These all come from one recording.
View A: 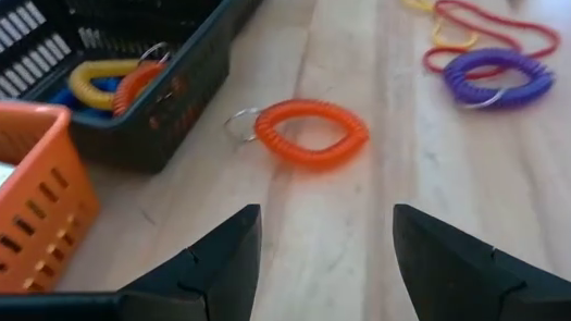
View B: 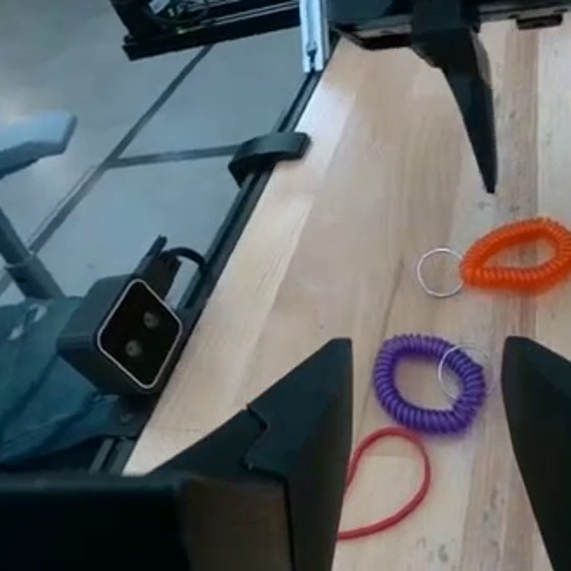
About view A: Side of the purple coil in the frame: right.
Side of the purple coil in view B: right.
